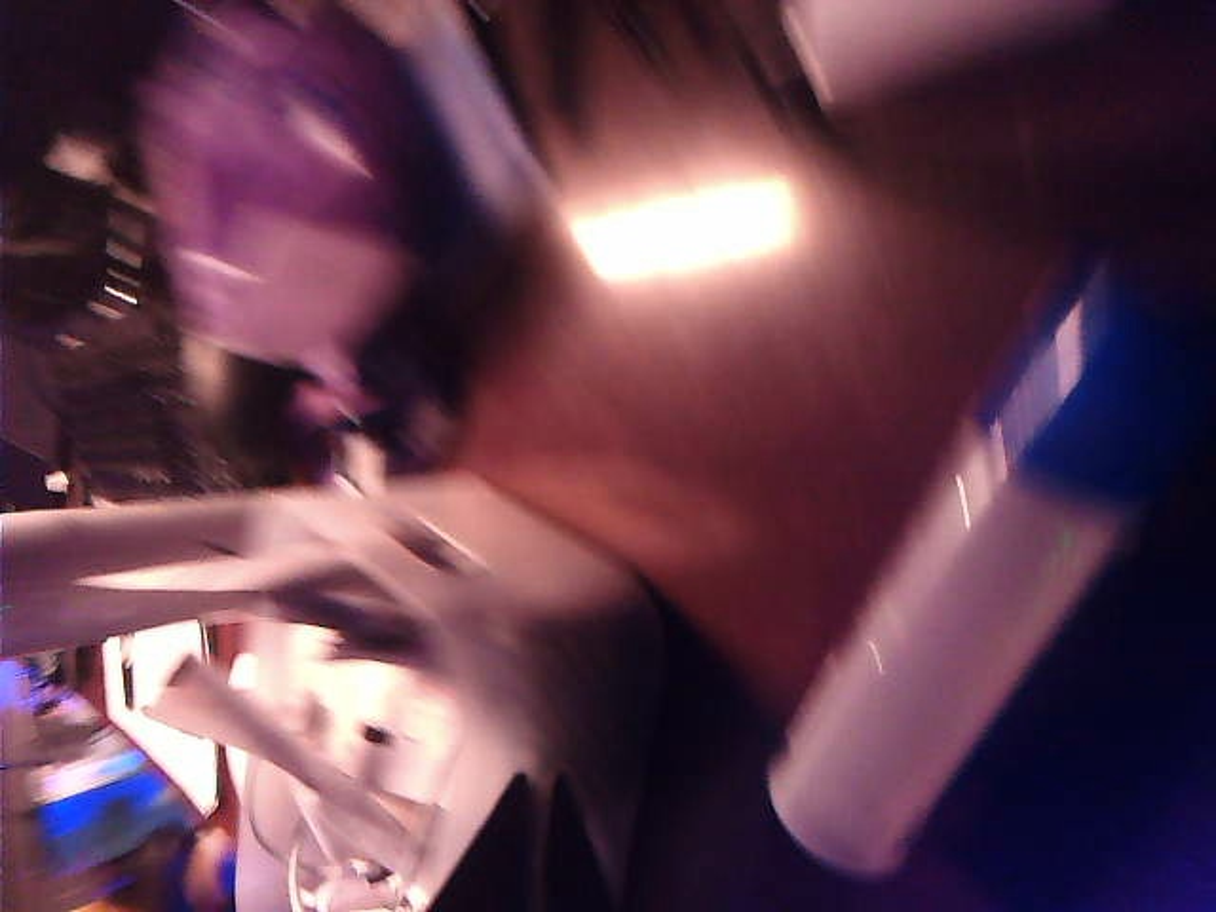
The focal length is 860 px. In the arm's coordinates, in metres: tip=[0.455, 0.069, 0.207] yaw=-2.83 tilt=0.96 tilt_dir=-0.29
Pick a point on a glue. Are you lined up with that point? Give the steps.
Glue: pixel (950, 665)
Going straight down, the gripper lands at: (1050, 623)
Error right in the picture ≈ -0.018 m
Error up in the picture ≈ -0.012 m
Picture right, in the arm's axes = (cos(yaw), sin(yaw)) = (cos(-2.83), sin(-2.83)) = (-0.952, -0.307)
Picture up, in the arm's axes = (-sin(yaw), cos(yaw)) = (0.307, -0.952)
Move = error right × picture right + error up × picture up = -0.018 × (-0.952, -0.307) + (-0.012) × (0.307, -0.952) = (0.013, 0.017) m
Target = tip + move = (0.455, 0.069) + (0.013, 0.017) = (0.468, 0.086) m
Length of the move = √(0.013² + 0.017²) = 0.021 m
Lined up (within 0.02 m)? 0.021 ≥ 0.02, so no
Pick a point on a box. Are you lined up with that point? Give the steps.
Box: pixel (570, 648)
Going straight down, the gripper lands at: (1050, 623)
Error right in the picture ≈ -0.135 m
Error up in the picture ≈ -0.034 m
Picture right, in the arm's axes = (cos(yaw), sin(yaw)) = (cos(-2.83), sin(-2.83)) = (-0.952, -0.307)
Picture up, in the arm's axes = (-sin(yaw), cos(yaw)) = (0.307, -0.952)
Move = error right × picture right + error up × picture up = -0.135 × (-0.952, -0.307) + (-0.034) × (0.307, -0.952) = (0.118, 0.074) m
Target = tip + move = (0.455, 0.069) + (0.118, 0.074) = (0.573, 0.143) m
Length of the move = √(0.118² + 0.074²) = 0.139 m
Lined up (within 0.02 m)? 0.139 ≥ 0.02, so no
